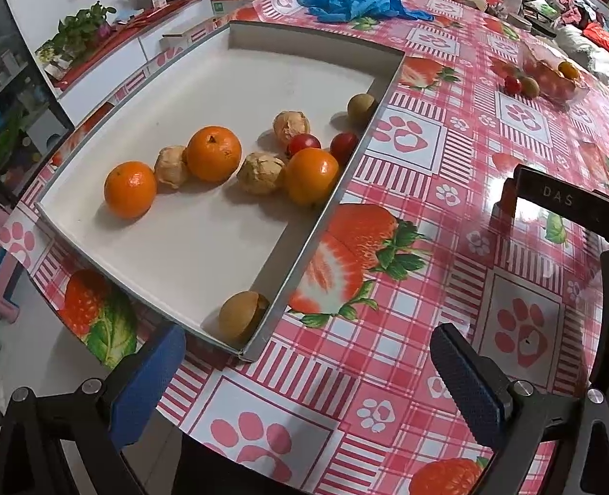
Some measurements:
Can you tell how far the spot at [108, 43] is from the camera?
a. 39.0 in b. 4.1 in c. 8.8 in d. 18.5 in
a.
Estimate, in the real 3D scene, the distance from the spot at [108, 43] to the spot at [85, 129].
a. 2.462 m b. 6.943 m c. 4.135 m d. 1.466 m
d.
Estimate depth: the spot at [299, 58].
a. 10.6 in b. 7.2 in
a.
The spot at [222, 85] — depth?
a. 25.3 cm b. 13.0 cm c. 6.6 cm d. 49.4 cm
a.
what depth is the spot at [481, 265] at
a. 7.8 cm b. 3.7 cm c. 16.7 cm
c.
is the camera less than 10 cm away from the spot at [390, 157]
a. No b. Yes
a.
